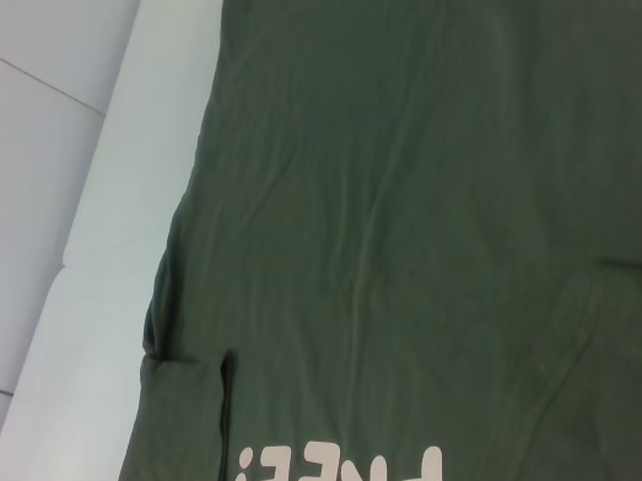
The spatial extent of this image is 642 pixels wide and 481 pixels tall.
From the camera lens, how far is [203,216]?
2.167 feet

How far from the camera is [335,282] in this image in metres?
0.48

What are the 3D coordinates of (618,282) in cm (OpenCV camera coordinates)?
(12.9, 1.8, 32.9)

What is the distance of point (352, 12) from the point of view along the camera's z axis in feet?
1.97

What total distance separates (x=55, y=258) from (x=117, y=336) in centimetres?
29.9

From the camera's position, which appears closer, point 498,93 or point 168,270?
point 498,93

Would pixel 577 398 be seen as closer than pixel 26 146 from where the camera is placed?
Yes

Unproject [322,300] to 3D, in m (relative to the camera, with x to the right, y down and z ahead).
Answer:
(0.001, 0.039, 0.483)

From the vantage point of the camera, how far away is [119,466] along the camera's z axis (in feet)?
1.99

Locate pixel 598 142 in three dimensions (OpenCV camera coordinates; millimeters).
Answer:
(135, -47, 367)

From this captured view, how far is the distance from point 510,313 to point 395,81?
214 millimetres

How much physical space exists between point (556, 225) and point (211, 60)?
1.693 ft

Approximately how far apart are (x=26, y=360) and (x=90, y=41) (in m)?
0.45

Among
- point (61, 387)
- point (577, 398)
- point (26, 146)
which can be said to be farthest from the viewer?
point (26, 146)

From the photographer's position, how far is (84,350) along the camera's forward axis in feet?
2.47

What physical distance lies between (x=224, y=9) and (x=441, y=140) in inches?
17.63

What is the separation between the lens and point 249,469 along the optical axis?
0.47m

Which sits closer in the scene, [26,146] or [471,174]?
[471,174]

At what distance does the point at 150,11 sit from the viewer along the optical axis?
3.382ft

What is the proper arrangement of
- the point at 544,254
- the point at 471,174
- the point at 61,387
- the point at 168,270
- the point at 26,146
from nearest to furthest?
the point at 544,254 < the point at 471,174 < the point at 168,270 < the point at 61,387 < the point at 26,146

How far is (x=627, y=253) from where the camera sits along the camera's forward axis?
331mm

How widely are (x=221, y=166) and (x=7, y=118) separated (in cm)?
41.5

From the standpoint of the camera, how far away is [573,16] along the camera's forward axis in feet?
1.36
